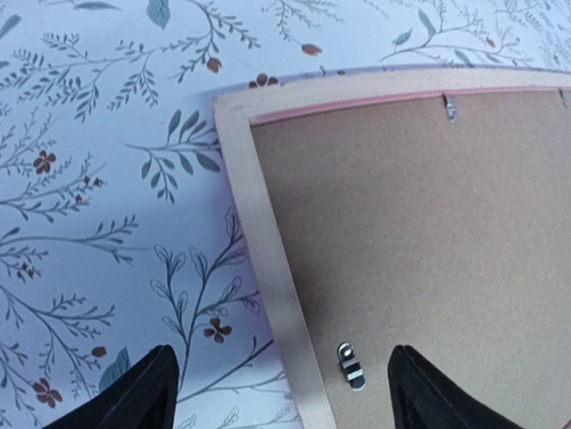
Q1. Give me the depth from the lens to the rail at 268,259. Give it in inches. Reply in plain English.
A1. Seen from the camera, the rail at 268,259 lies at a depth of 4.8 in.

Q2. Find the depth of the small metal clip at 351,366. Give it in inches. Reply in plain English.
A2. The camera's distance to the small metal clip at 351,366 comes out to 4.9 in.

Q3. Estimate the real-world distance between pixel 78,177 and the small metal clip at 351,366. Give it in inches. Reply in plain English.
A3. Pixel 78,177 and the small metal clip at 351,366 are 6.4 in apart.

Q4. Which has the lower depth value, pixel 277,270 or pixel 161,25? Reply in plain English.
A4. The nearer to the camera, of pixel 277,270 and pixel 161,25, is pixel 277,270.

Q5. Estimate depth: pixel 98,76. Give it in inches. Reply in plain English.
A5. In camera coordinates, pixel 98,76 has a depth of 5.5 in.

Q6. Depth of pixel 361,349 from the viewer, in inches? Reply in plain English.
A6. The picture puts pixel 361,349 at a depth of 5.1 in.

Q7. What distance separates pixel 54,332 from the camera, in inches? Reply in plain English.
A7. The camera is separated from pixel 54,332 by 4.6 in.

